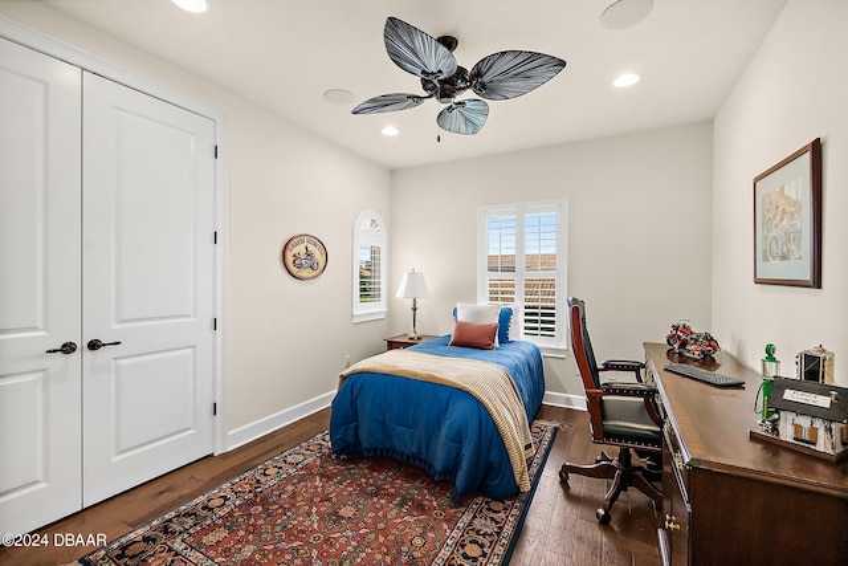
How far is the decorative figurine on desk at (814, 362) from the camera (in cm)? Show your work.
Edges: (819, 344), (819, 383)
Actual size ~ 12.7 cm
Apparent size = 383 - 344 = 39 px
Focal length ~ 370 px
Distance from the camera = focal length * actual size / apparent size = 370 * 12.7 / 39 = 120.5 cm
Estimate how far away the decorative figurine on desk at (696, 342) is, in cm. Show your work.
Edges: (670, 327), (719, 350)
Actual size ~ 38.2 cm
Apparent size = sqrt((719 - 670)**2 + (350 - 327)**2) = 54 px
Distance from the camera = focal length * actual size / apparent size = 370 * 38.2 / 54 = 261.7 cm
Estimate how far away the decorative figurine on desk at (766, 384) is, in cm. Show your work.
Edges: (772, 343), (760, 426)
Actual size ~ 27.5 cm
Apparent size = sqrt((772 - 760)**2 + (426 - 343)**2) = 84 px
Distance from the camera = focal length * actual size / apparent size = 370 * 27.5 / 84 = 121.1 cm
